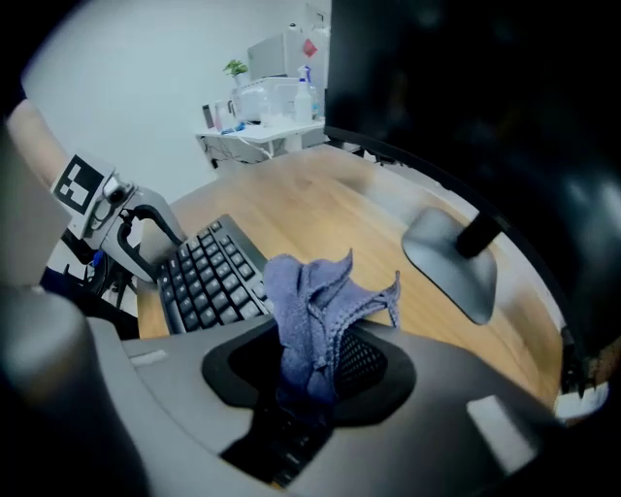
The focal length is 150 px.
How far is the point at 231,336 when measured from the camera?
0.205 ft

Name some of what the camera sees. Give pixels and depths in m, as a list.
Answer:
- cloth [310, 301]: 0.092 m
- keyboard [209, 278]: 0.146 m

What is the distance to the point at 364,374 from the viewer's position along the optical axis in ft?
0.205

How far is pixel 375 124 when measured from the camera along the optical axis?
0.163m

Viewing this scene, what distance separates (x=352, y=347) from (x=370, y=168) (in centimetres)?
40.9

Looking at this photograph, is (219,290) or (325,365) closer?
(325,365)

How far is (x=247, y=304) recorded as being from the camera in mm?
131

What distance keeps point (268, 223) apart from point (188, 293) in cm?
14.7

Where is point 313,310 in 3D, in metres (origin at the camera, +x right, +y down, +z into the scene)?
(0.001, 0.041, 0.086)

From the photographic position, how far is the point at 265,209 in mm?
249

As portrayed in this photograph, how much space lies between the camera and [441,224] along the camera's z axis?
8.67 inches

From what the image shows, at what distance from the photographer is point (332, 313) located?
8.4cm

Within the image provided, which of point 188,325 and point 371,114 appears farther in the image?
point 371,114

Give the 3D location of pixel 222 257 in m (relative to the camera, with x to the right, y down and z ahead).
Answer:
(-0.109, 0.018, 0.163)

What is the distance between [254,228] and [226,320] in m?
0.140

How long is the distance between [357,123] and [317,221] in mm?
167

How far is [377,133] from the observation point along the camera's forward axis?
0.553 feet

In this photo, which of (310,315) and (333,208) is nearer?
(310,315)
